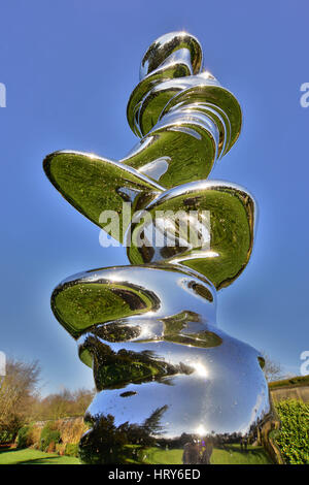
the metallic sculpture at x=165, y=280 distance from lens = 286 centimeters.
